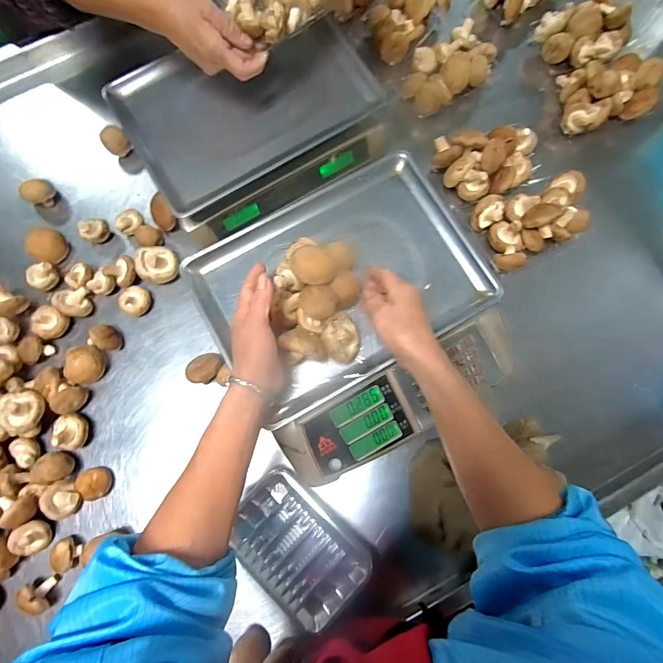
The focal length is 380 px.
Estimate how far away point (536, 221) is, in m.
0.55
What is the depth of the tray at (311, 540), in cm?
51.4
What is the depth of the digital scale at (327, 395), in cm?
51.8
